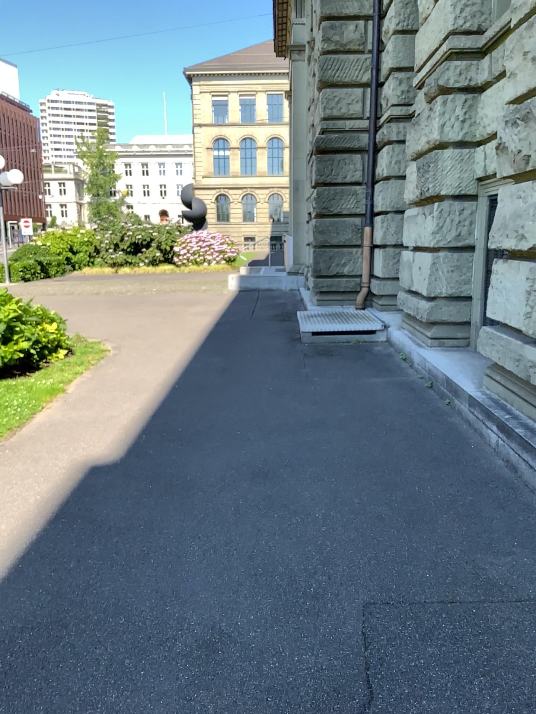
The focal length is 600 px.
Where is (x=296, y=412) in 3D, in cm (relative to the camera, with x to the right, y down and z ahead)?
(23, 51, 474)

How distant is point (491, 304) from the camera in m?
4.53

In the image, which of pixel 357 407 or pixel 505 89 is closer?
pixel 505 89

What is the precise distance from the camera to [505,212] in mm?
4219

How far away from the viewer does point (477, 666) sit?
2059 millimetres

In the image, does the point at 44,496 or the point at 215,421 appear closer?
the point at 44,496

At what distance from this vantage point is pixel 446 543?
2.82 meters

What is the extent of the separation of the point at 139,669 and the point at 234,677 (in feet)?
1.10

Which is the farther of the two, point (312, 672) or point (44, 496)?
point (44, 496)

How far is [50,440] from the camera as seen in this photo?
425cm

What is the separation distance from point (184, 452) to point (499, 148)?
3063 millimetres

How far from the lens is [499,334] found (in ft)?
14.3

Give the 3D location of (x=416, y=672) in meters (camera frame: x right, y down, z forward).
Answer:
(0.51, 1.11, 2.05)

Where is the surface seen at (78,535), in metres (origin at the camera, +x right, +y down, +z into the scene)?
(-0.93, 0.92, 2.96)

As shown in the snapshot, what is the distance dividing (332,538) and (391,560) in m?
0.32

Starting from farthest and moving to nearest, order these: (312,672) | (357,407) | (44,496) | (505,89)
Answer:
(357,407), (505,89), (44,496), (312,672)

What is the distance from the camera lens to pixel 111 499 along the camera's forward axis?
336 centimetres

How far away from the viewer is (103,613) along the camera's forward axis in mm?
2359

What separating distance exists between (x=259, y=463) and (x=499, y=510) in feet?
4.76

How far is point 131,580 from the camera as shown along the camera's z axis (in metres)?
2.58

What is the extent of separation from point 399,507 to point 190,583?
1223mm

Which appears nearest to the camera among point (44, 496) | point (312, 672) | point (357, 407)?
point (312, 672)

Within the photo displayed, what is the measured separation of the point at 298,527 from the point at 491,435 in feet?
5.79
